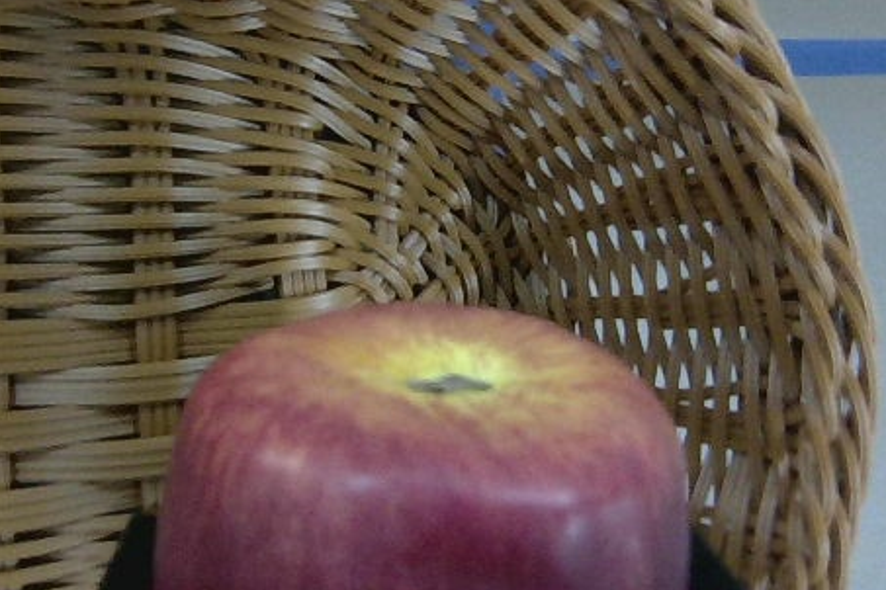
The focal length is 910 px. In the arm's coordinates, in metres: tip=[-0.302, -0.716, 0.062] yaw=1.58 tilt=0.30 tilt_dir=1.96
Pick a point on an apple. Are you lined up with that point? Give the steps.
Apple: pixel (421, 495)
Spot straight below the gripper: (399, 544)
Gap right in the image ≈ -0.006 m (measured parallel to the ground, though from here the point appears right of the landing spot)
Gap up in the image ≈ 0.017 m
Image right, in the arm's axes = (cos(yaw), sin(yaw)) = (cos(1.58), sin(1.58)) = (-0.009, 1.000)
Image up, in the arm's axes = (-sin(yaw), cos(yaw)) = (-1.000, -0.009)
Move = gap right × image right + gap up × image up = -0.006 × (-0.009, 1.000) + 0.017 × (-1.000, -0.009) = (-0.017, -0.006) m
New position = tip + move = (-0.302, -0.716) + (-0.017, -0.006) = (-0.319, -0.722) m
Distance to move = √((-0.017)² + (-0.006)²) = 0.018 m
Lined up (within 0.02 m)? 0.018 < 0.02, so yes
